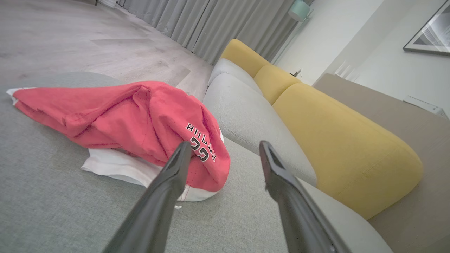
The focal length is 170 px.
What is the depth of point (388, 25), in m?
1.571
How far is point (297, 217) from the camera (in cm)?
6.3
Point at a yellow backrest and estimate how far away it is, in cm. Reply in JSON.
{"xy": [367, 166], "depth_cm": 68.3}
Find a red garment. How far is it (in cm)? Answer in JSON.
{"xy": [138, 117], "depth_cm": 19.8}
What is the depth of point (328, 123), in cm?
96.1
